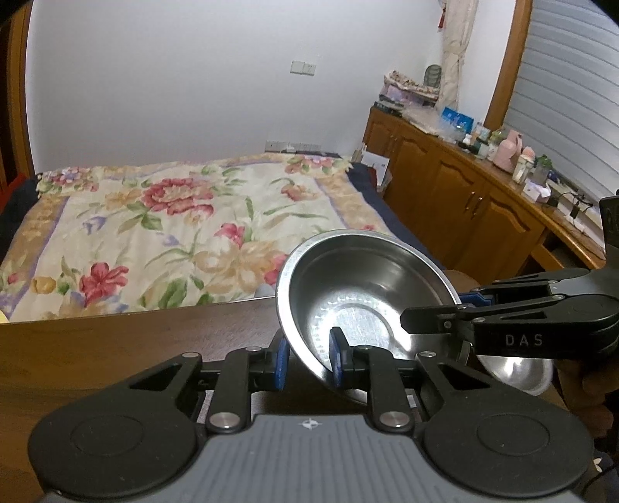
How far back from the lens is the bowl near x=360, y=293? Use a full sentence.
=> In this image, the depth of the bowl near x=360, y=293 is roughly 21.7 cm.
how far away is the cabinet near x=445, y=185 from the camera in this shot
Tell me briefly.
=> The camera depth at the cabinet near x=445, y=185 is 141.8 cm.
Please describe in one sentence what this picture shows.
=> A black gripper at the bottom of the view is at work in a bedroom with a floral-covered bed, wooden cabinets along the right side and a second black device reaching in from the right.
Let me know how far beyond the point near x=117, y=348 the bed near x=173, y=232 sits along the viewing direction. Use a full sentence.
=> The front-to-back separation from the point near x=117, y=348 back to the bed near x=173, y=232 is 53.9 cm.
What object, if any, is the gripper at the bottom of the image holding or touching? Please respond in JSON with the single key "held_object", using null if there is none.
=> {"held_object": "metal bowl"}
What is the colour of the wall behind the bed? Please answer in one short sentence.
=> The wall is white.
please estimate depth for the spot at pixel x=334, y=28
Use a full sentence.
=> In camera coordinates, the spot at pixel x=334, y=28 has a depth of 143.5 cm.
